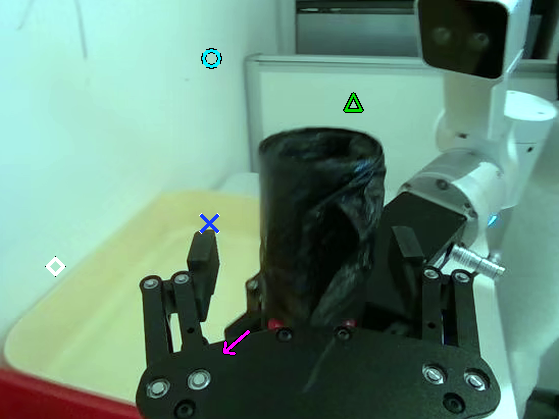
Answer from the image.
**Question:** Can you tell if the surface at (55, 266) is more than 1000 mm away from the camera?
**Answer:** no

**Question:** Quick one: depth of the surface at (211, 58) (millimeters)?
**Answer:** 763

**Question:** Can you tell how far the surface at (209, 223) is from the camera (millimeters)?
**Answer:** 702

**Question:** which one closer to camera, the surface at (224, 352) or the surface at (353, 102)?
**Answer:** surface at (224, 352)

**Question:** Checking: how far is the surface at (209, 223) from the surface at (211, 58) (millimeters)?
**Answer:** 318

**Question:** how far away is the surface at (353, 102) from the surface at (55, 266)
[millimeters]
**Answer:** 673

